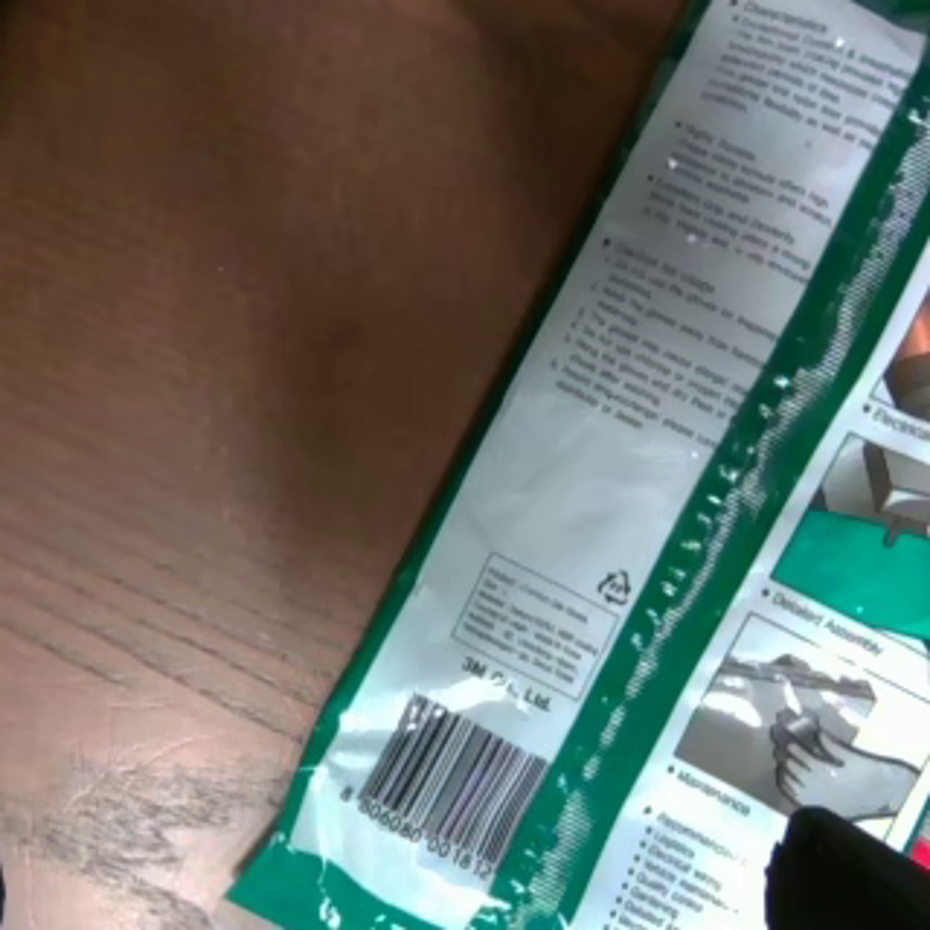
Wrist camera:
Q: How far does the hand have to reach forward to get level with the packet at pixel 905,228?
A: The packet at pixel 905,228 is 15.3 centimeters ahead.
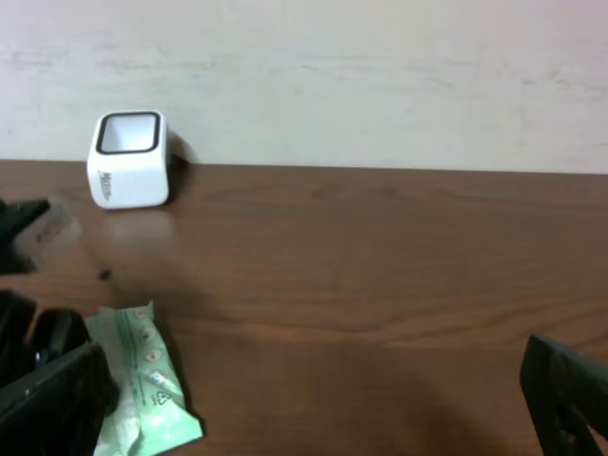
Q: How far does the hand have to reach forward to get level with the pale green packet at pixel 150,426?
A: The pale green packet at pixel 150,426 is 9.5 centimeters ahead.
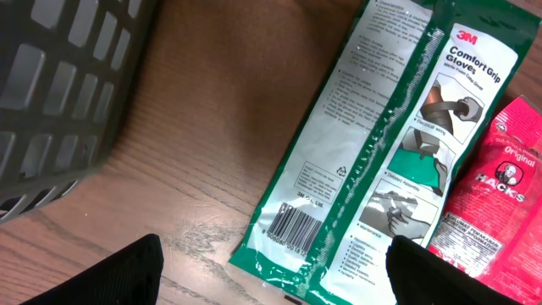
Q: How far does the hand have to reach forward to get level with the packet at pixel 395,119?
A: The packet at pixel 395,119 is 13.6 centimeters ahead.
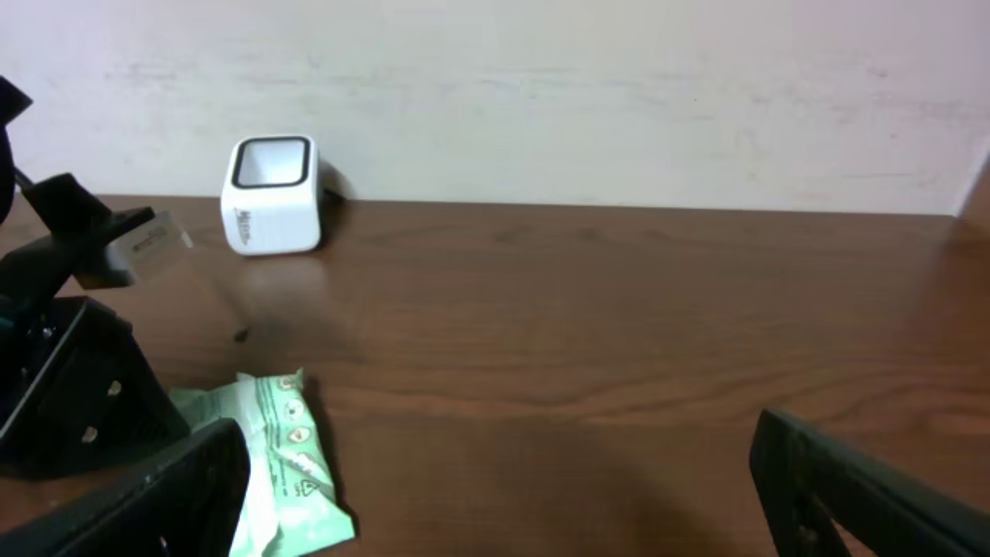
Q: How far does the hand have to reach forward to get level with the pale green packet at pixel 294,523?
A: The pale green packet at pixel 294,523 is 9.5 centimeters ahead.
